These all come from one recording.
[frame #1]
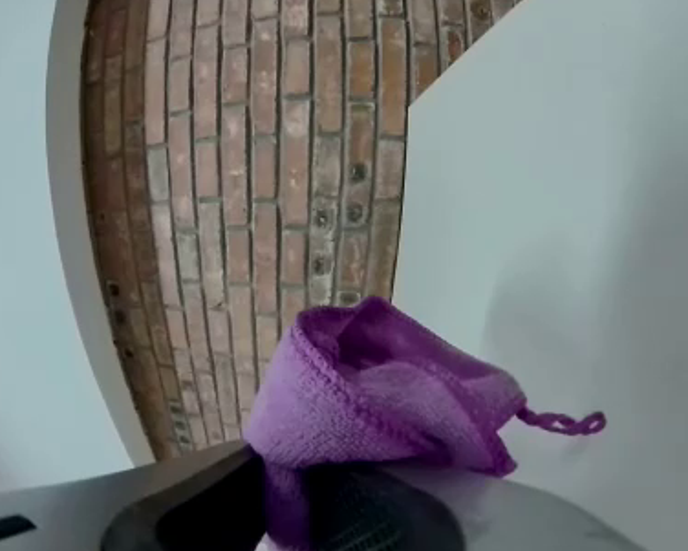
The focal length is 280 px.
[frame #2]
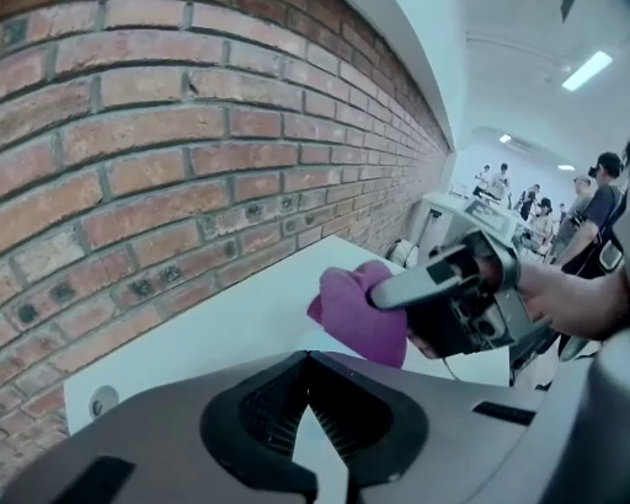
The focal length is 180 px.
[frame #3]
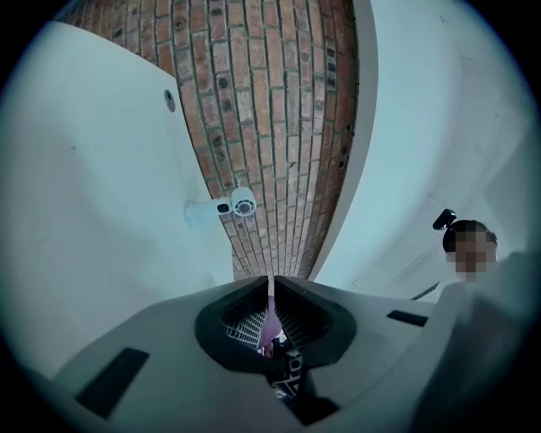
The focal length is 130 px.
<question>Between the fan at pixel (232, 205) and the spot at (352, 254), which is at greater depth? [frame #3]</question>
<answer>spot at (352, 254)</answer>
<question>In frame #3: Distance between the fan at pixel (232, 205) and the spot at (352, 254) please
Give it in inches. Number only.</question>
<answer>50.9</answer>
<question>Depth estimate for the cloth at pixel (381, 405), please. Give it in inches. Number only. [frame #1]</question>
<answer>3.3</answer>
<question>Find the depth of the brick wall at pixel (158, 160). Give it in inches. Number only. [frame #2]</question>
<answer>7.8</answer>
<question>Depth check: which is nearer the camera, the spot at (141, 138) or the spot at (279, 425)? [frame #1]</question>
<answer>spot at (279, 425)</answer>
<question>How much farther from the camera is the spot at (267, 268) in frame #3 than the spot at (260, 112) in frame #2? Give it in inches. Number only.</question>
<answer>32.0</answer>
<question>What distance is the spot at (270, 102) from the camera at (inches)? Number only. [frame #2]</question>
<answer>11.5</answer>
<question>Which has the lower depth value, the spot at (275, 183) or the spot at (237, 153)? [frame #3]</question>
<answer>spot at (237, 153)</answer>
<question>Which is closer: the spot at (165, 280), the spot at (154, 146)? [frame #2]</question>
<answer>spot at (154, 146)</answer>
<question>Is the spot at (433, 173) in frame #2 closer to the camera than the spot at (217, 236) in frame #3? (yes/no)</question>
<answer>No.</answer>
